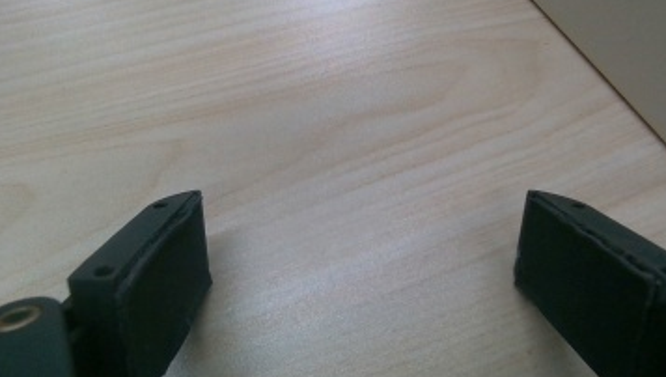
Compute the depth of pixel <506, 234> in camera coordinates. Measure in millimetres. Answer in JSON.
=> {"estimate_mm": 133}
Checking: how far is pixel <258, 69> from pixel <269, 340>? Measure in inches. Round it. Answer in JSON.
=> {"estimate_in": 4}
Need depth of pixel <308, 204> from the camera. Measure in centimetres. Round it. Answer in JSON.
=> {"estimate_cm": 14}
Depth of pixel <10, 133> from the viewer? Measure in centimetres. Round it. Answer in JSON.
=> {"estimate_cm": 15}
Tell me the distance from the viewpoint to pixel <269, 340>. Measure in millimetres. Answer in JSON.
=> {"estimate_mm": 115}
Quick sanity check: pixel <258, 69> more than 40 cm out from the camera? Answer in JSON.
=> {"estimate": false}
